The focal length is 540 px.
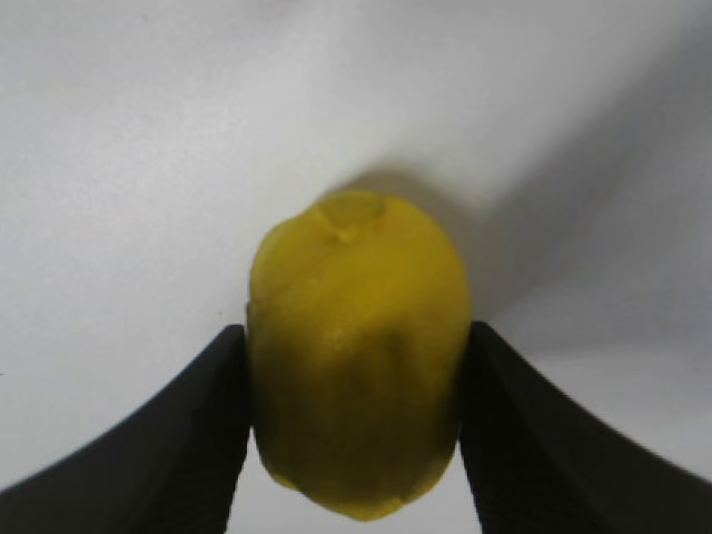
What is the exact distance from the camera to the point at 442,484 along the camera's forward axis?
6.30 inches

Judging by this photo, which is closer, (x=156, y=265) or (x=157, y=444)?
(x=157, y=444)

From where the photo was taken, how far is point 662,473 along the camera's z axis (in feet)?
0.223

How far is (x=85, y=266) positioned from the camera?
144mm

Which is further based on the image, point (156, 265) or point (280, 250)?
point (156, 265)

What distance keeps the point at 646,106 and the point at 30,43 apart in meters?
0.129

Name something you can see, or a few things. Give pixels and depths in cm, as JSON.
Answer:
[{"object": "lemon", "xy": [356, 366], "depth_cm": 9.5}]

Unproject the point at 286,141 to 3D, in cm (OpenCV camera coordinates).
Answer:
(-1.6, -2.3, 12.1)

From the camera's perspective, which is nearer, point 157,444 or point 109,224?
point 157,444

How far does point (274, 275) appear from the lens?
0.336 ft

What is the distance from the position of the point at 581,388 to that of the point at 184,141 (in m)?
0.114

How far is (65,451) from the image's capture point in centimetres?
17.9

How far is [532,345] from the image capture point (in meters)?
0.135

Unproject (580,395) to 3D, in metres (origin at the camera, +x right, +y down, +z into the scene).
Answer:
(0.056, 0.038, 0.139)

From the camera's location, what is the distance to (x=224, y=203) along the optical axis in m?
0.130

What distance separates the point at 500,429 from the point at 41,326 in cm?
13.1

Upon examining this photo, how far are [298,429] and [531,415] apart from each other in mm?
41

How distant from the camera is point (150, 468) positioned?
2.73 inches
